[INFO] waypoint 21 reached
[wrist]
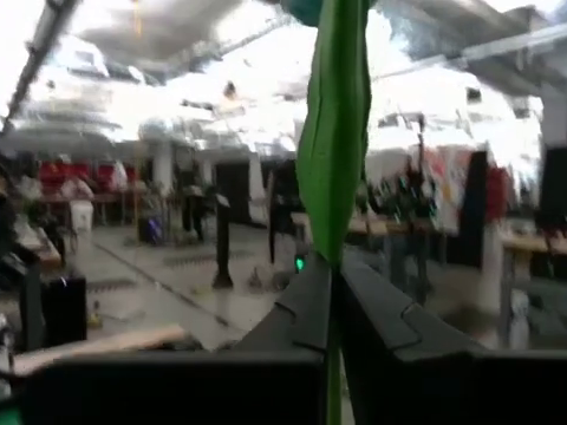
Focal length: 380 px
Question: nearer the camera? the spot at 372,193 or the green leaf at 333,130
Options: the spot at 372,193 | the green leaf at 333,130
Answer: the green leaf at 333,130

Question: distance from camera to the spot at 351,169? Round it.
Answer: 0.1m.

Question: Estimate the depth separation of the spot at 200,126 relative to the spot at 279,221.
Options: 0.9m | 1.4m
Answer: 0.9m

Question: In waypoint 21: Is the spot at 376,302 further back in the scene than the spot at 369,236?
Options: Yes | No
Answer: No

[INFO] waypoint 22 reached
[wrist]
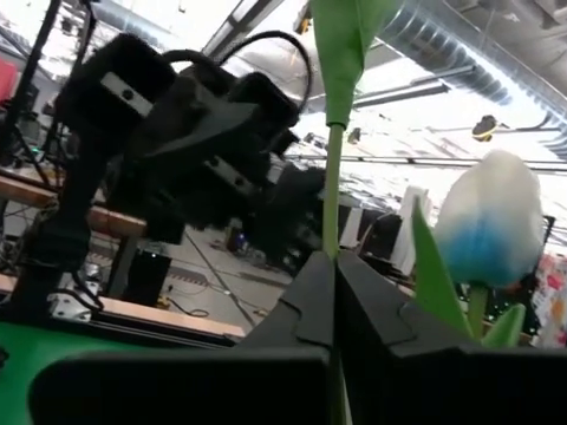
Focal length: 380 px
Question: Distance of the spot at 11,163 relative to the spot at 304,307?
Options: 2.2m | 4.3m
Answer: 2.2m

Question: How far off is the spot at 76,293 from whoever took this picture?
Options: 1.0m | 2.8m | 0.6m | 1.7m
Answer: 0.6m

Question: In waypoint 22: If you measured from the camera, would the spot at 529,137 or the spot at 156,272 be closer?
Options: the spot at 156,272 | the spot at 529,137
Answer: the spot at 156,272

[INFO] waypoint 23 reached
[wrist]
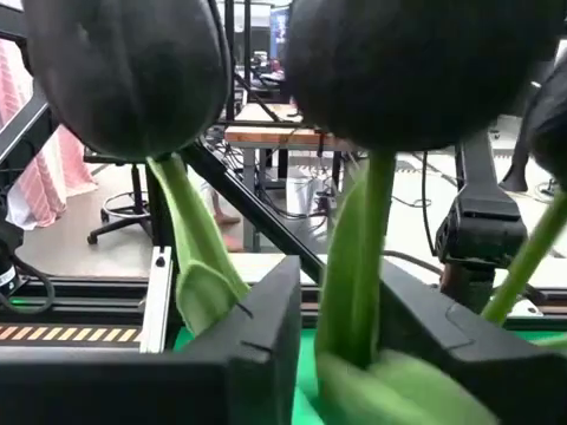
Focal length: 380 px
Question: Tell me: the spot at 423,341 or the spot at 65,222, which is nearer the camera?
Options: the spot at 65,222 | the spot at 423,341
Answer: the spot at 423,341

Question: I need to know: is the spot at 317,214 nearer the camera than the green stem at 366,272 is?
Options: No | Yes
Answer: No

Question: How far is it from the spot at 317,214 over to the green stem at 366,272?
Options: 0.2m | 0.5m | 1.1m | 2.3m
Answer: 2.3m

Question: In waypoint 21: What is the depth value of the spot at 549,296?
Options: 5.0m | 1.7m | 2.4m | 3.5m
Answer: 2.4m

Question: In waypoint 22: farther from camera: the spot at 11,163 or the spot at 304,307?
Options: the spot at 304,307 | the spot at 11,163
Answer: the spot at 11,163

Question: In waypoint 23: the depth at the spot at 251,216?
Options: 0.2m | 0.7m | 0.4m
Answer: 0.4m

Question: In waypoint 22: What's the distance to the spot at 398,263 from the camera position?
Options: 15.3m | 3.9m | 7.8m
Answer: 3.9m

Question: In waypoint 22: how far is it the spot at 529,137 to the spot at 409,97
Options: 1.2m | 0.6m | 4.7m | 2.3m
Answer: 1.2m

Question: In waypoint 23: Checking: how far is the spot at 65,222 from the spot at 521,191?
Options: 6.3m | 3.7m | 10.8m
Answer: 3.7m

